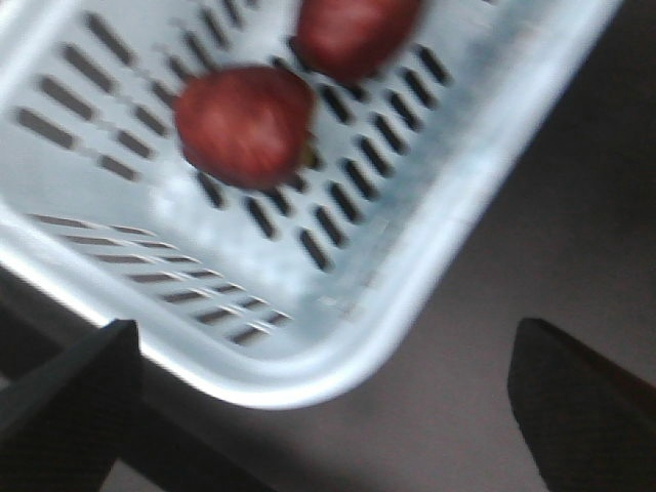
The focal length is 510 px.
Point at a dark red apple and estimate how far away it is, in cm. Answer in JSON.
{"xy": [242, 117], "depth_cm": 27.6}
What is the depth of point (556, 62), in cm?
19.1
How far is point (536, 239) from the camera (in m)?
0.330
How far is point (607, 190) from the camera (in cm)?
33.3
